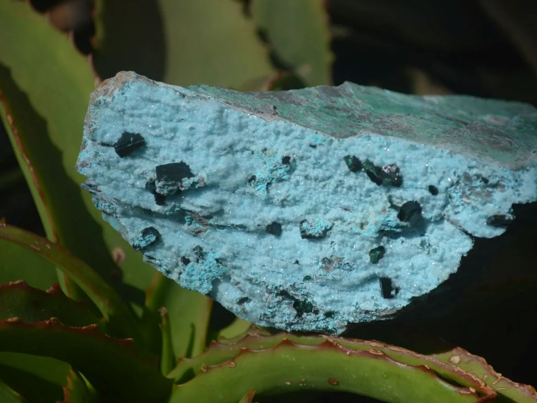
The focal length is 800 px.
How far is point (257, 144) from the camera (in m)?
0.199
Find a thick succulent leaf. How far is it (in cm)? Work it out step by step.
Location: (323, 369)
Opposite edges: (178, 364), (493, 392)
Size in pixels = √((493 − 178)² + (392 − 364)²) = 316 px
Actual size ≈ 8.2 cm
Depth = focal length × actual size ÷ size in pixels = 800 × 8.2 ÷ 316 = 20.8 cm
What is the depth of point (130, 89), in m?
0.196
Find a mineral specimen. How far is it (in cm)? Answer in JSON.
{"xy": [309, 188], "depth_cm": 20.1}
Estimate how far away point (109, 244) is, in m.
0.252
